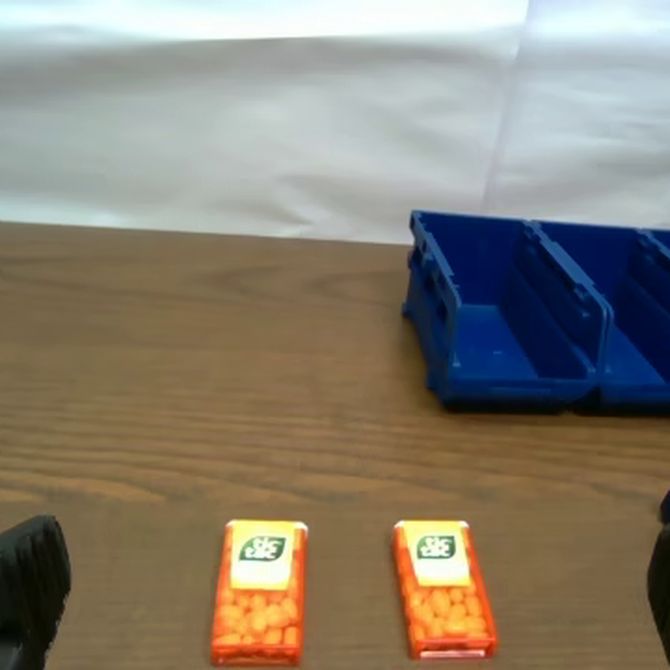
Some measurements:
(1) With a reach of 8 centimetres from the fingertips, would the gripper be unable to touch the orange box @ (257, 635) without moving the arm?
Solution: yep
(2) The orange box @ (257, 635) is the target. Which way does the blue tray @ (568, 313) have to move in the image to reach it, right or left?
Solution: left
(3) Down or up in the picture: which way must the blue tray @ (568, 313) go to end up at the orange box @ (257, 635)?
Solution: down
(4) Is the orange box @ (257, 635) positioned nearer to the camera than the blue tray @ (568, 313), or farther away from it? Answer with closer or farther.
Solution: closer
